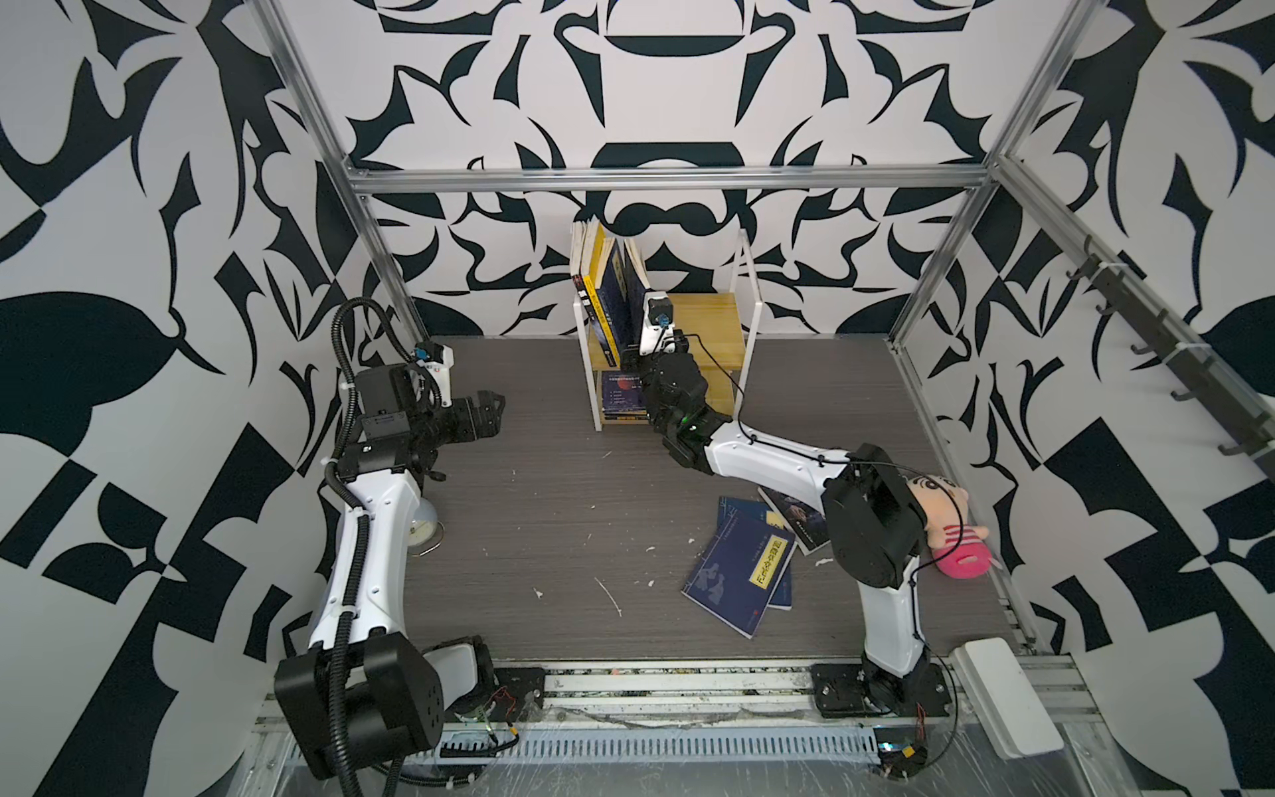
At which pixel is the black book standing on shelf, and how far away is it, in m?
(582, 292), 0.774 m
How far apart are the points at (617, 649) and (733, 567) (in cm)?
23.3
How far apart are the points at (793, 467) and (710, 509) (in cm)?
40.3
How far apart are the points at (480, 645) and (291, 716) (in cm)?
33.0
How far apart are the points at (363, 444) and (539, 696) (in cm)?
46.4
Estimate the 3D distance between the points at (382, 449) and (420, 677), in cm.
23.5
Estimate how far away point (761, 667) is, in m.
0.788
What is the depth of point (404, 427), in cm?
59.9
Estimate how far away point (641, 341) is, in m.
0.734
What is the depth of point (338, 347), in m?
0.573
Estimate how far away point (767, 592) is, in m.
0.819
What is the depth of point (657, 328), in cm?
69.4
